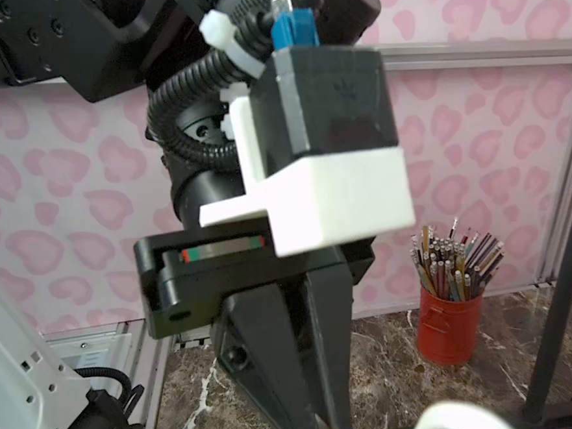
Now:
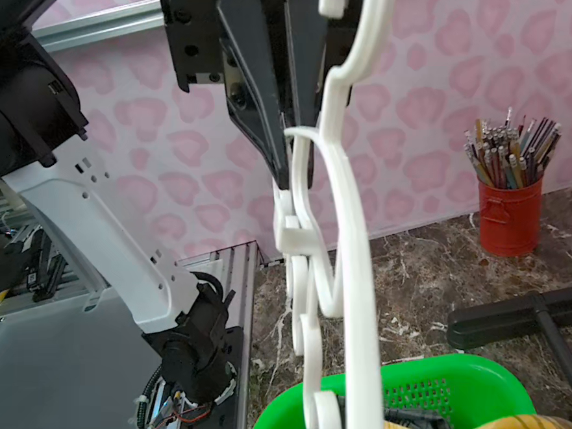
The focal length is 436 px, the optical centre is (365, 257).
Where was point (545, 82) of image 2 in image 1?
[487, 193]
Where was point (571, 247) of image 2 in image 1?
[505, 361]
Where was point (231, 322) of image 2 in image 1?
[131, 420]
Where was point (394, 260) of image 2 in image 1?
hidden
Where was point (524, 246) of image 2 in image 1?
[460, 355]
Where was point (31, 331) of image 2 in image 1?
out of view
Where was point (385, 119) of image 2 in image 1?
hidden
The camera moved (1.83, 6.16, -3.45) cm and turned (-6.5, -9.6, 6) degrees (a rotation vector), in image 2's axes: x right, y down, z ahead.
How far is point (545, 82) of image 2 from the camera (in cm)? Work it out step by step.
Same point in image 1: (487, 193)
Lens distortion: small, but non-square pixels can throw off triangulation
Depth by eye ≈ 76.3 cm
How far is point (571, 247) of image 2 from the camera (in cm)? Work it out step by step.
Same point in image 1: (505, 361)
Lens distortion: small, but non-square pixels can throw off triangulation
Depth by eye ≈ 67.9 cm
